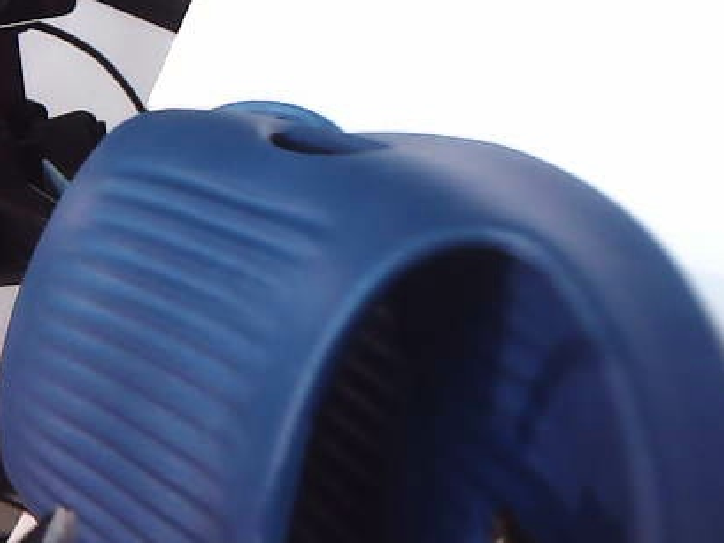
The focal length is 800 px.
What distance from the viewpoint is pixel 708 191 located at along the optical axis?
0.557ft

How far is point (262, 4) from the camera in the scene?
50.6cm

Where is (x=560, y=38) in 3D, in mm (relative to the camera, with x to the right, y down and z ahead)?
(57, -67, 227)

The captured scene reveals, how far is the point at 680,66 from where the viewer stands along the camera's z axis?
0.185 meters

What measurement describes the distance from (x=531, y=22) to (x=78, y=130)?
0.202m

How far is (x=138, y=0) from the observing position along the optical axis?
102.1cm

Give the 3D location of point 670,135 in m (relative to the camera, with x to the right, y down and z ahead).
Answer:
(0.070, -0.031, 0.183)

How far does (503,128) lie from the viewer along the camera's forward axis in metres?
0.242

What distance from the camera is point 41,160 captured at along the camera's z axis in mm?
333

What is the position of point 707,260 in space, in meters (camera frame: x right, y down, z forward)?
(0.071, -0.002, 0.166)

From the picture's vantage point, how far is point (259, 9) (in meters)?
0.512

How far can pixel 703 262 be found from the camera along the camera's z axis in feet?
0.549

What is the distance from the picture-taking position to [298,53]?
429mm
